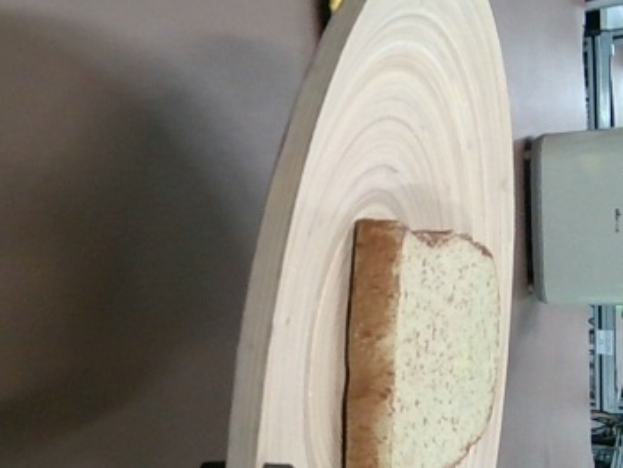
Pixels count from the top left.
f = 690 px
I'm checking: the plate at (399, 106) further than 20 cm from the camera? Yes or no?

Yes

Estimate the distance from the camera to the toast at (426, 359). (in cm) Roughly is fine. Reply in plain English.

Close to 25 cm.

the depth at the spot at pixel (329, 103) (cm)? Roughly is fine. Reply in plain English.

Around 16 cm.

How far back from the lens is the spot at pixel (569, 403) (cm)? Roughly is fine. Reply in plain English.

Approximately 134 cm.

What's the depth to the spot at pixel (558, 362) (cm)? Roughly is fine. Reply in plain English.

Somewhere near 124 cm.

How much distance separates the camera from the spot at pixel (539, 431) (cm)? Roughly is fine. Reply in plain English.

Roughly 107 cm from the viewpoint.

